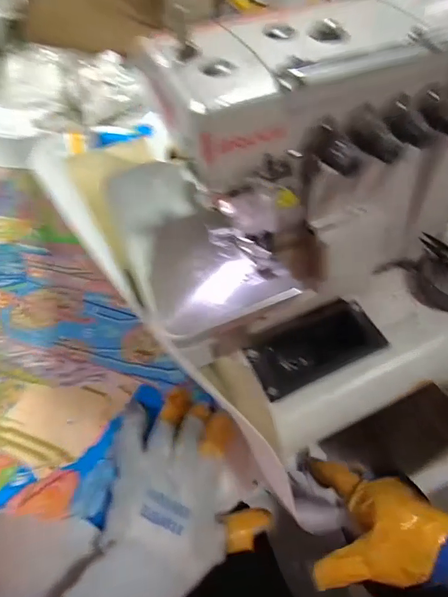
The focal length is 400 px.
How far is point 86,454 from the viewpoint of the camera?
361 millimetres

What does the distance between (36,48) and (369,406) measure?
243.4cm

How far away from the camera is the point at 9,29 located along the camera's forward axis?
83.01 inches

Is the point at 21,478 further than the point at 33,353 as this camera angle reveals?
No

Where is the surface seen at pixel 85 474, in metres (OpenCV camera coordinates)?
(-0.111, 0.142, 0.346)

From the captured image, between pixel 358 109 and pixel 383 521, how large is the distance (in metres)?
0.32

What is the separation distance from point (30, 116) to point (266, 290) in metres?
2.22

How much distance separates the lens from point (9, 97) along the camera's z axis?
7.216ft

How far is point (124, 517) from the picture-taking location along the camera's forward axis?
30.6cm

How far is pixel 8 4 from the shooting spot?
6.642 ft

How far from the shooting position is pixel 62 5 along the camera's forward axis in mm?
2233

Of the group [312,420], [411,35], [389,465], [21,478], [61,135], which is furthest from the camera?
[61,135]

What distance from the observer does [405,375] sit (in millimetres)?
389

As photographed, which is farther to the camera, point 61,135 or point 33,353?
point 61,135

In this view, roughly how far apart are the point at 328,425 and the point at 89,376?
9.32 inches

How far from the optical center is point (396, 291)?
1.432ft

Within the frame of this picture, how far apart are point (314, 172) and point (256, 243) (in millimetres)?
75

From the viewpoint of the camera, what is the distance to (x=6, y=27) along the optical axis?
81.82 inches

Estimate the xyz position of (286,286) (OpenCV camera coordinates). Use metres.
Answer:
(0.052, -0.010, 0.326)

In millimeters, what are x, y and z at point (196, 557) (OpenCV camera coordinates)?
(-18, 186, 301)

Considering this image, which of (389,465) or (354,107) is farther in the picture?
(389,465)

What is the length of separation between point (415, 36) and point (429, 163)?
11.2 cm

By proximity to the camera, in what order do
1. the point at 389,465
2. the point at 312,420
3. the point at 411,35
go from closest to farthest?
the point at 411,35 → the point at 312,420 → the point at 389,465
